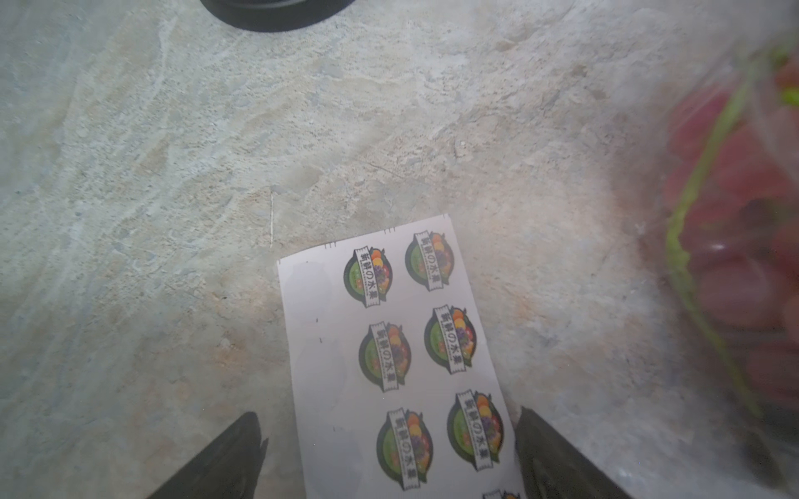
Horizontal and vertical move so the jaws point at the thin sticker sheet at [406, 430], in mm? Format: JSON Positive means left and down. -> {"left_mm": -6, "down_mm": 5}
